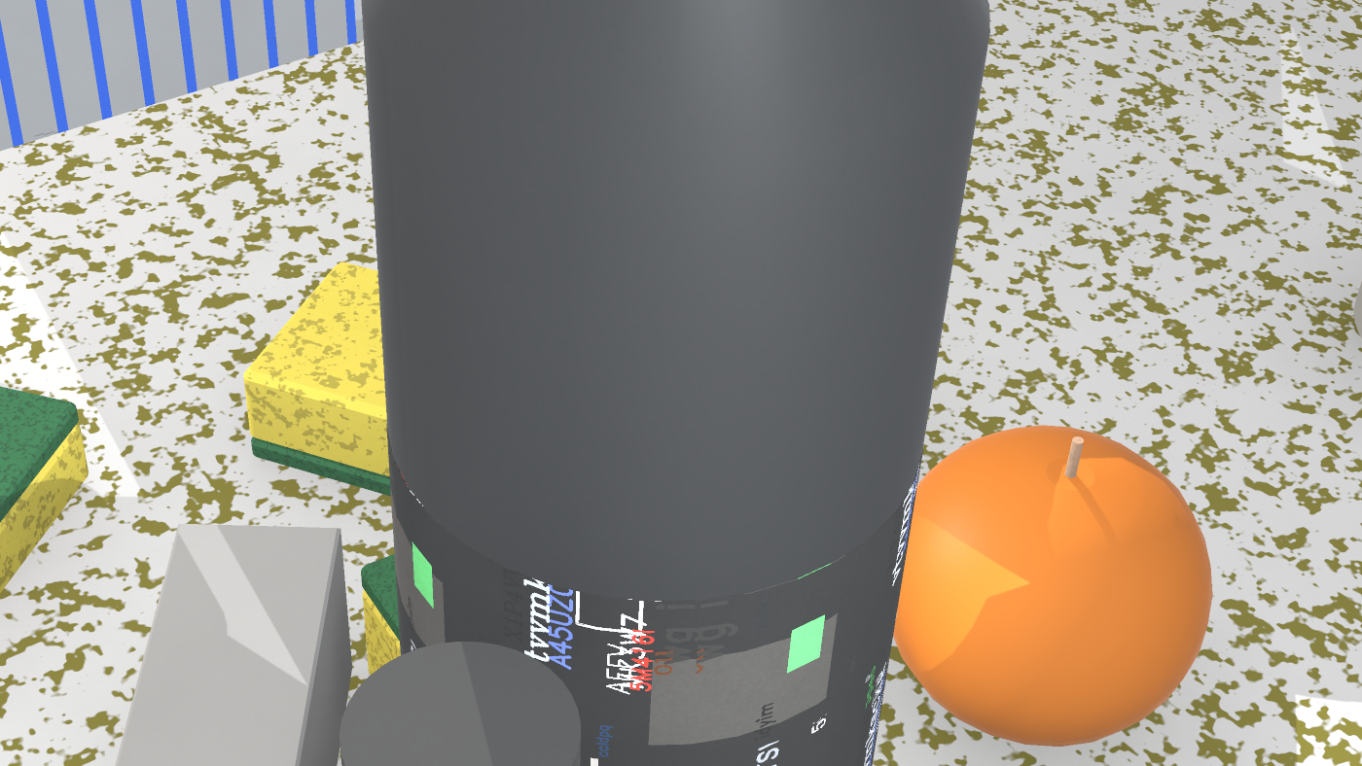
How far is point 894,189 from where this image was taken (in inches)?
10.63

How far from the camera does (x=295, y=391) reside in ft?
1.744

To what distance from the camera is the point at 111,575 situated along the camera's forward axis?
0.517 meters

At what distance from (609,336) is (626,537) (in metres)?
0.037

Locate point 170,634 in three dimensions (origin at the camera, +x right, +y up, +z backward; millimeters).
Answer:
(-109, -54, -438)

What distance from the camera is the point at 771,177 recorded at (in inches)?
10.14

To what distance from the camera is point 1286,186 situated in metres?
0.678

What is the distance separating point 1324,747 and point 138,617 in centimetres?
29.0

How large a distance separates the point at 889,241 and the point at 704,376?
31 millimetres

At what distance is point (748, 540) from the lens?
11.76 inches

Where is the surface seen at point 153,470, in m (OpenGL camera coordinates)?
(-0.141, -0.023, -0.548)

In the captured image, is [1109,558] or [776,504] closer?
[776,504]

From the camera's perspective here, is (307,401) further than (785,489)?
Yes

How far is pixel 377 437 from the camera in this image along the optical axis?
531 millimetres

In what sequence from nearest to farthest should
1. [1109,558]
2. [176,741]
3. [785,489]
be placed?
[785,489] < [176,741] < [1109,558]

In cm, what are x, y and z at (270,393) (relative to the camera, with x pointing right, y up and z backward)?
(-10.7, -0.3, -53.5)

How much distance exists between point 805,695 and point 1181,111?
1.434ft

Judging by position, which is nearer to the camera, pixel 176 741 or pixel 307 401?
pixel 176 741

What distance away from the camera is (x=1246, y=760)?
48.7cm

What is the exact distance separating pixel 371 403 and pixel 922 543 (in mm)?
152

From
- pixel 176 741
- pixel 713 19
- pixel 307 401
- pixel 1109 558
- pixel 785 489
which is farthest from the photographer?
pixel 307 401

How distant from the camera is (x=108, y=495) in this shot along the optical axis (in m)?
0.539

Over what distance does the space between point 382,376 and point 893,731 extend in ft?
0.528
